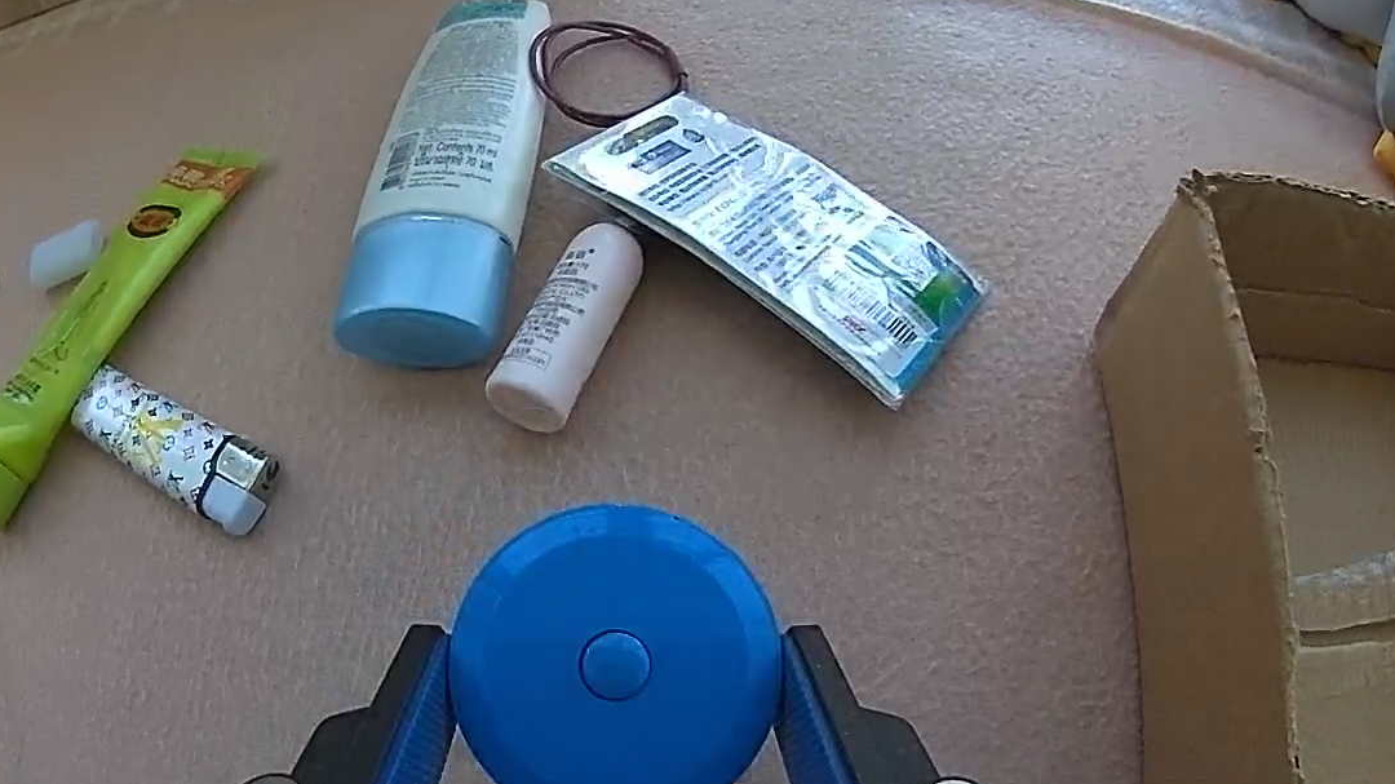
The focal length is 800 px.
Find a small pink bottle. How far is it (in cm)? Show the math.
Position in the image: (570, 326)
Opposite edges: (532, 305), (606, 345)
Apparent size = sqrt((606 - 532)^2 + (345 - 305)^2) = 84 px
Real size ≈ 2.0 cm
Depth = focal length * real size / apparent size = 800 * 2.0 / 84 = 19.0 cm
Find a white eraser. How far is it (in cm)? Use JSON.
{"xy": [66, 251], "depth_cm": 23.6}
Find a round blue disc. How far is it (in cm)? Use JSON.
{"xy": [615, 661], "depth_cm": 10.4}
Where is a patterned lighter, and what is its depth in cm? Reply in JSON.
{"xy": [176, 455], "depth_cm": 19.2}
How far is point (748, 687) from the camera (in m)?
0.10
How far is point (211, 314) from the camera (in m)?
0.23
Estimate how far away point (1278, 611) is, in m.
0.09
